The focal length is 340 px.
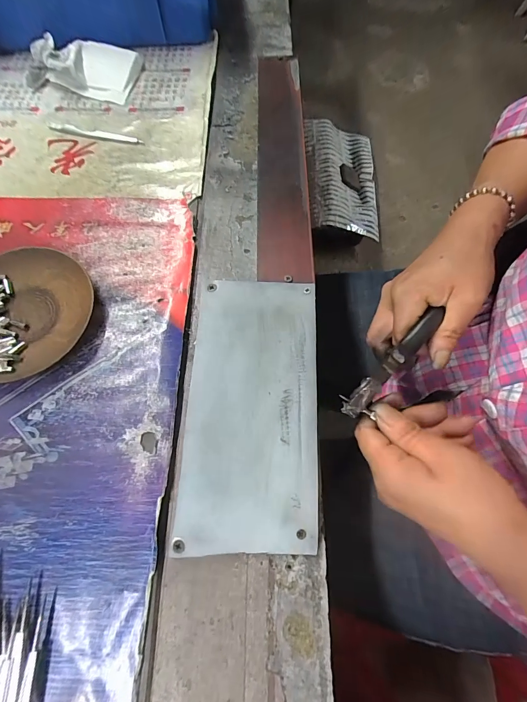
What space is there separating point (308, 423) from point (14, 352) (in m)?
0.229

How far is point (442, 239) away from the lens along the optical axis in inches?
11.17

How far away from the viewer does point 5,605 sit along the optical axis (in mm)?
205

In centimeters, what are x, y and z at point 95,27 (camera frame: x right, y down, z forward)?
(-19.4, -37.3, 38.9)

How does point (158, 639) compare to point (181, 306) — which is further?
point (181, 306)

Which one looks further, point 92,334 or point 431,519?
point 92,334

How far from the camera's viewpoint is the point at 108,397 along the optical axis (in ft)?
0.836

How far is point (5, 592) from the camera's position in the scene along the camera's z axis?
0.683 ft

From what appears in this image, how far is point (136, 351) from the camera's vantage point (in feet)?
0.882

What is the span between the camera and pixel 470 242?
271mm

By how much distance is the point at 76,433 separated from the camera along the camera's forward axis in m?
0.246

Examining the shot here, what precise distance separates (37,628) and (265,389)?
0.198 m

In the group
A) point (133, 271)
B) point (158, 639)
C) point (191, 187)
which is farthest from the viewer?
point (191, 187)

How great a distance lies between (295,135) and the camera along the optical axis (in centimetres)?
35.1

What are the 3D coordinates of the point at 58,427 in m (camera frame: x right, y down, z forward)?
(-0.150, 0.056, 0.247)

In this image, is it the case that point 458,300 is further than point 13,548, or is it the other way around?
point 458,300

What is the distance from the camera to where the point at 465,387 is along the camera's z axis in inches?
11.83

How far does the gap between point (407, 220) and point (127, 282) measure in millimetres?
1106

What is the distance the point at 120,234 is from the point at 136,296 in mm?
71

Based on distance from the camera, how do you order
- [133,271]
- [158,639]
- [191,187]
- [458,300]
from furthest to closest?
[191,187], [133,271], [458,300], [158,639]

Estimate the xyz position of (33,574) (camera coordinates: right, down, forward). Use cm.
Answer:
(-14.5, 14.2, 21.3)

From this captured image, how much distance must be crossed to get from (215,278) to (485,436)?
266mm

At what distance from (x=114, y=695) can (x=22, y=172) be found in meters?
0.434
